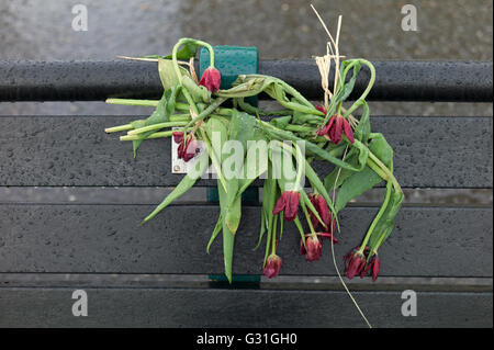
The breadth of the drooping flower bud at pixel [314, 245] is about 0.04 meters.
The breadth of the bouquet of wilted flowers is about 0.32 meters.
The breadth of the dark red flower head at pixel [337, 130] is about 0.05 meters.
Measured in 3D, the distance from the dark red flower head at pixel [337, 130] to the green leaf at pixel [226, 233] is 0.21 meters.
